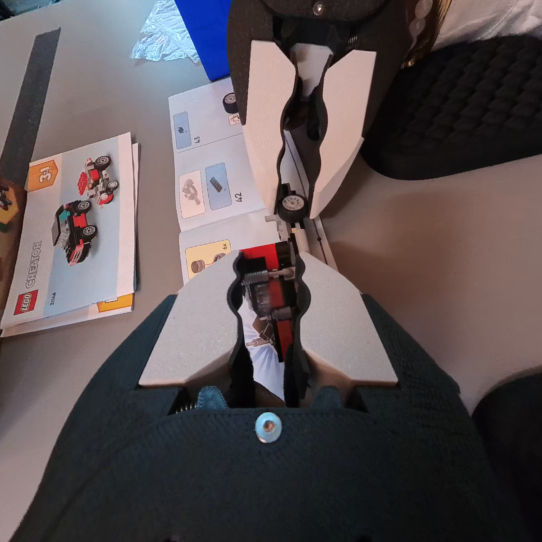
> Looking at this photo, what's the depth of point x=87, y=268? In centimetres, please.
around 21.4 cm
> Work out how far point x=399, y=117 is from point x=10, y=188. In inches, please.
around 15.6 in
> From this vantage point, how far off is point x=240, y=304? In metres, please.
around 0.108 m
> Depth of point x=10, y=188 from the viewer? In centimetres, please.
around 24.4 cm
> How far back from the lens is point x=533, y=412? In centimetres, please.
around 12.4 cm
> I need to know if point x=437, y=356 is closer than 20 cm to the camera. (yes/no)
yes
